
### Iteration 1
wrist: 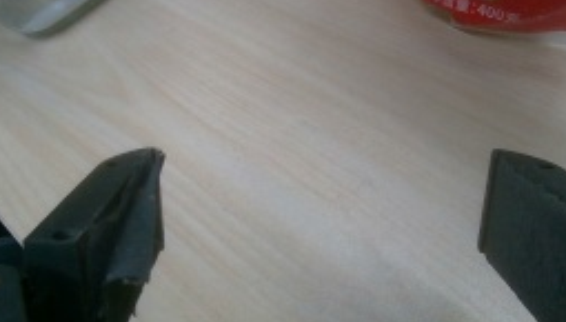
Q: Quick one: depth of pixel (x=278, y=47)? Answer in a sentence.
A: I'd estimate 197 millimeters.

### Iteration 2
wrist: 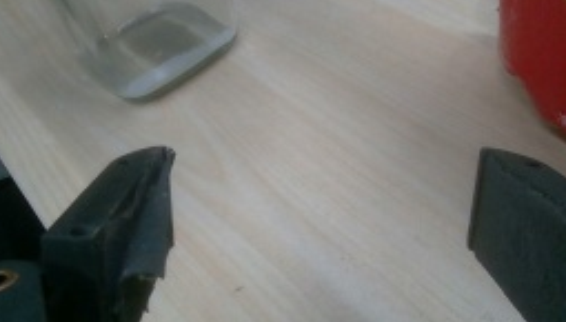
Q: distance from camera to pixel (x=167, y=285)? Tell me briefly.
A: Somewhere near 172 millimeters.
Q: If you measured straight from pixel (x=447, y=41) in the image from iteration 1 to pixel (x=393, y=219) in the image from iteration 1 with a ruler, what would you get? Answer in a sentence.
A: I get 79 millimeters.

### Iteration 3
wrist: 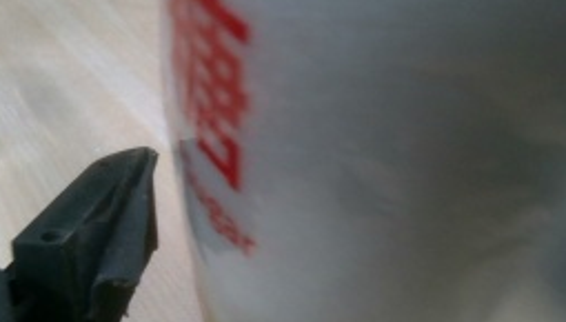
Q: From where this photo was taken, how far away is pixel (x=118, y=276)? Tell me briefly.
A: About 72 millimeters.
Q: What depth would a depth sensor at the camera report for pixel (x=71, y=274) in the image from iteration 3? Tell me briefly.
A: Around 65 millimeters.

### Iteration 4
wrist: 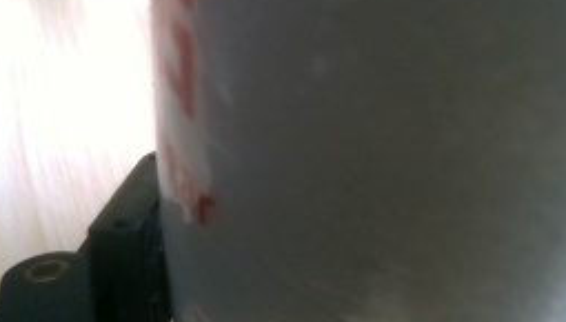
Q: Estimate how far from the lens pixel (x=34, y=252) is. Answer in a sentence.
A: The camera is 146 millimeters from pixel (x=34, y=252).
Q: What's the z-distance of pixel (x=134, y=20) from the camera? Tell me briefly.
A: 204 millimeters from the camera.
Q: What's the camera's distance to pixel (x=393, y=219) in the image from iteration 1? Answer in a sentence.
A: I'd estimate 150 millimeters.

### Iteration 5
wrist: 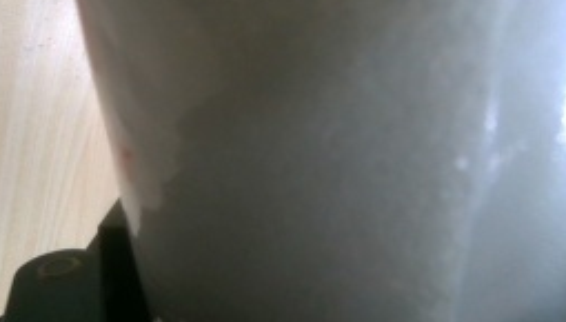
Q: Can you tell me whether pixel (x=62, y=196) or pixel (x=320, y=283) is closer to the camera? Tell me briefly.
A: pixel (x=320, y=283)
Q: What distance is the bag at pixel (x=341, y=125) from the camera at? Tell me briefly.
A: Estimated at 52 millimeters.
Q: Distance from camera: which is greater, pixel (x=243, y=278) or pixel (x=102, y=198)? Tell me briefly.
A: Probably pixel (x=102, y=198).
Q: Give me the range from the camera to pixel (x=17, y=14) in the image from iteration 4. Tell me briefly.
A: About 169 millimeters.

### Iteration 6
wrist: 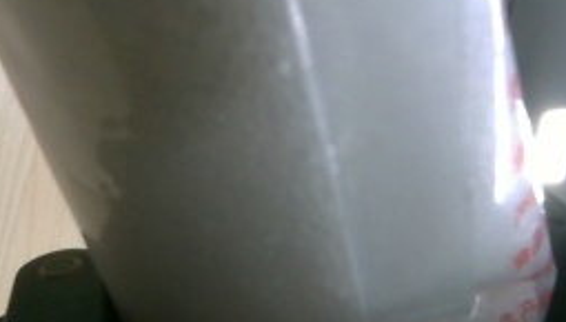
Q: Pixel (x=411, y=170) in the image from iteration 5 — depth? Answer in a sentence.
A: It's about 54 millimeters away.
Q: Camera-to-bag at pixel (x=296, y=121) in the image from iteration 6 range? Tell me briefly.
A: About 57 millimeters.
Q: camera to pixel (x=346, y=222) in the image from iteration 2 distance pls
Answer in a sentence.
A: It's roughly 177 millimeters from the lens.
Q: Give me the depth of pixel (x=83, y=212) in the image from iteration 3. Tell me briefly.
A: Close to 72 millimeters.
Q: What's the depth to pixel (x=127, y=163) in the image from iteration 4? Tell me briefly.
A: About 178 millimeters.
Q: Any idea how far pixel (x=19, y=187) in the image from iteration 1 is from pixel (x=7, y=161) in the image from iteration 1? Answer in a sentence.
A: That's roughly 15 millimeters.
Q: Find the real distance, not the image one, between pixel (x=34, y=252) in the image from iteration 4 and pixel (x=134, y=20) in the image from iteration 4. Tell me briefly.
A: About 106 millimeters apart.
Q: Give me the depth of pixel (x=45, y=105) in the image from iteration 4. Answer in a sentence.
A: That's 165 millimeters.
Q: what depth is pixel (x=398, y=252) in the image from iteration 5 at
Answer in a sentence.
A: It's roughly 59 millimeters from the lens.
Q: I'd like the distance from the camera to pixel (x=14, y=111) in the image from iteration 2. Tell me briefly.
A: About 238 millimeters.
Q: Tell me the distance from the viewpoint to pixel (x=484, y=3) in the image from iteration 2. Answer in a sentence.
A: It's roughly 240 millimeters from the lens.
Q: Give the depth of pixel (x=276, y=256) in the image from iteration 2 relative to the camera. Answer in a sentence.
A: The depth is 173 millimeters.
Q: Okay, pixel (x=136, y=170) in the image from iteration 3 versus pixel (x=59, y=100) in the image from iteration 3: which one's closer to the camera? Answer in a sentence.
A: It looks like pixel (x=136, y=170) in the image from iteration 3 is nearer.
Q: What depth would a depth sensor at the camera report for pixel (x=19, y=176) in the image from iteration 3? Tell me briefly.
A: Somewhere near 202 millimeters.
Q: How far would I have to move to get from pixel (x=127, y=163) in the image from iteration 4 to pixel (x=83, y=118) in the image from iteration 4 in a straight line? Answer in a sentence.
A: I'd say 22 millimeters.
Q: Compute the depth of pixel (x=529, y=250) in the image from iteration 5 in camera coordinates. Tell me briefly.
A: 62 millimeters, roughly.
